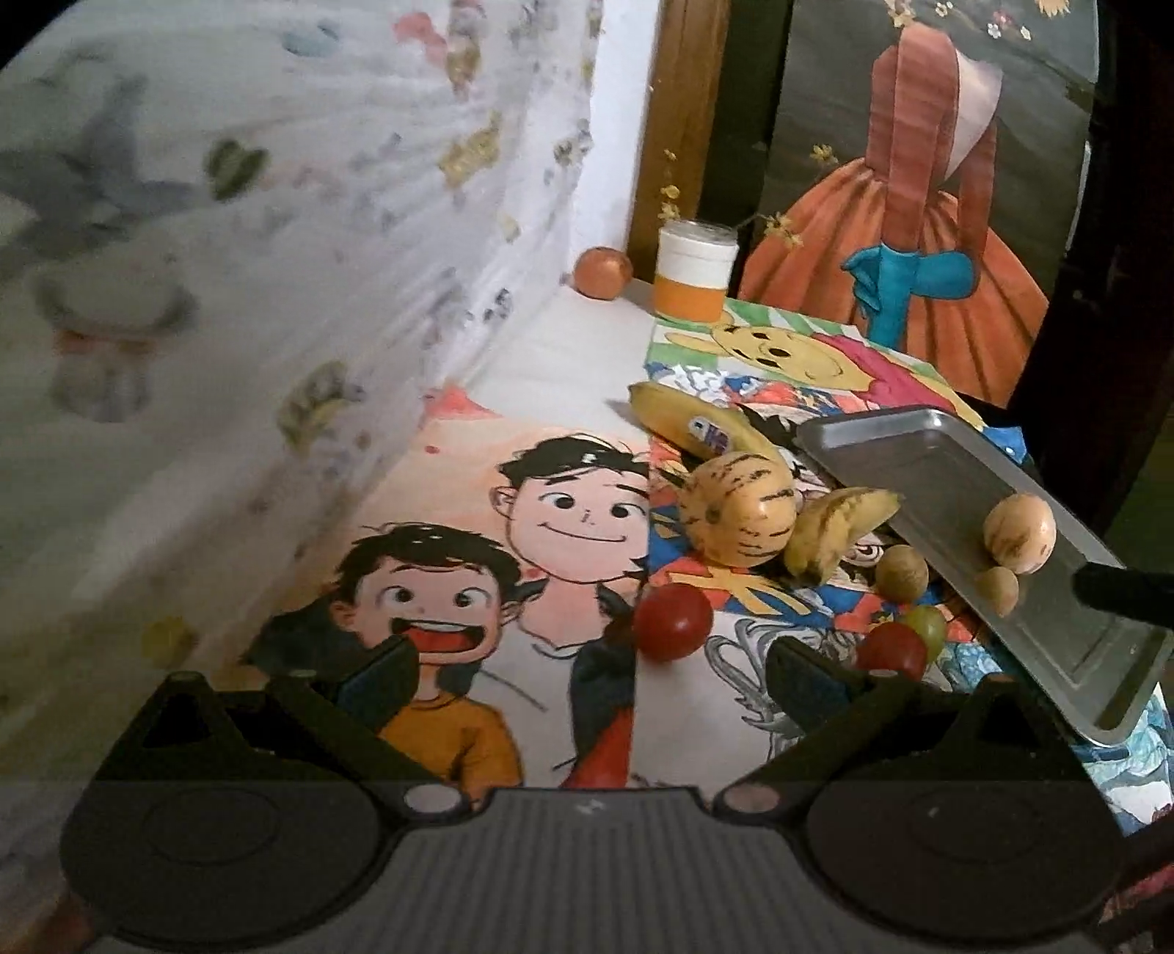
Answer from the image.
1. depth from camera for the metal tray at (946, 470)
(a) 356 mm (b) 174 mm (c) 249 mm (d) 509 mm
a
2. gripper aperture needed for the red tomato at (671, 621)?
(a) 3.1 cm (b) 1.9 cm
a
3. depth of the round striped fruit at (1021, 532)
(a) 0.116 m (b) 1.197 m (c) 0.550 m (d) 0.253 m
d
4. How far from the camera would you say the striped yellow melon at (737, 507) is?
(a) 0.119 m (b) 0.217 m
b
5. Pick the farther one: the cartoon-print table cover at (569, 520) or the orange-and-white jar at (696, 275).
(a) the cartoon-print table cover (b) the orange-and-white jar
b
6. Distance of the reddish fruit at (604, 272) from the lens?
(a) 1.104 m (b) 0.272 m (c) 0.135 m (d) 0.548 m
d
